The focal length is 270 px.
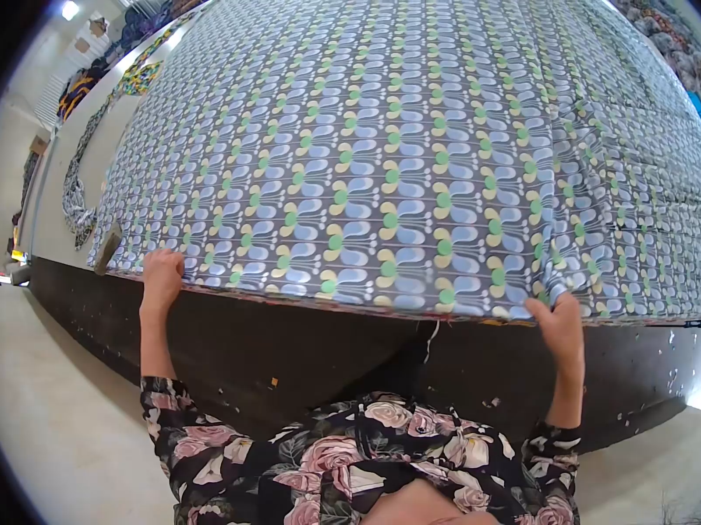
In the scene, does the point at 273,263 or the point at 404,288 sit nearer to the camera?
the point at 404,288

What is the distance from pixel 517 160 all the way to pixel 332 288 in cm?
36.8

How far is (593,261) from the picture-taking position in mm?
301

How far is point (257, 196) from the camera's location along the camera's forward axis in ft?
1.46

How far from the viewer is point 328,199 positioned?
0.41 m

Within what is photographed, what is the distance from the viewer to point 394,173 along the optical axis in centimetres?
39.9

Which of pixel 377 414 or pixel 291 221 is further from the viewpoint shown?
pixel 291 221

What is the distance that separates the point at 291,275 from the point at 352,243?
0.334 ft

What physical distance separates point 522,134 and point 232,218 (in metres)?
0.54

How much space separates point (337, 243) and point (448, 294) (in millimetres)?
173

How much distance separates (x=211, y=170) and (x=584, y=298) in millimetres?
718

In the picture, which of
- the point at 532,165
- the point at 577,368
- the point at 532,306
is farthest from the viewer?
the point at 532,165

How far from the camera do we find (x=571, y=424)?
22.8 centimetres

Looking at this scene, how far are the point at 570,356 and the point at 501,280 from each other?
0.483 feet

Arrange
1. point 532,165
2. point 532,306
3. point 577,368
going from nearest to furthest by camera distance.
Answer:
1. point 577,368
2. point 532,306
3. point 532,165

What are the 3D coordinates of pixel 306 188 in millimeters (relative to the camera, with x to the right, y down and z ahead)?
(-73, -120, 425)

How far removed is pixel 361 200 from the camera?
1.314ft

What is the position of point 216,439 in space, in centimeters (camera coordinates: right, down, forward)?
(-16.8, 20.8, 24.2)

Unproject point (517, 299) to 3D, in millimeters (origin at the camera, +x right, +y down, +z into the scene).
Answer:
(237, 52, 327)

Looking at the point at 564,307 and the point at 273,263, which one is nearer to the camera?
the point at 564,307

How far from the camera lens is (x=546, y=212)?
12.56 inches

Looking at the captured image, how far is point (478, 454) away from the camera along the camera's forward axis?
214mm

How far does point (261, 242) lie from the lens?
1.380 ft
